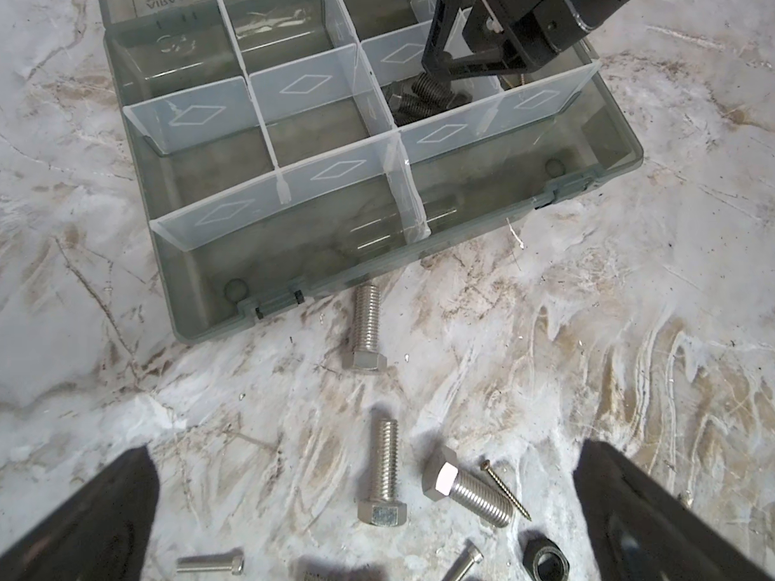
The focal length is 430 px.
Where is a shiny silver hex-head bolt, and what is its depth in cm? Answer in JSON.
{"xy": [447, 481], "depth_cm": 23.5}
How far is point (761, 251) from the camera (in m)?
0.31
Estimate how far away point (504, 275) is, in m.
0.29
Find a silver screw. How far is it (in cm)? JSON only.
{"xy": [366, 359], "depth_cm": 24.9}
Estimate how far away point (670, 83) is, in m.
0.35
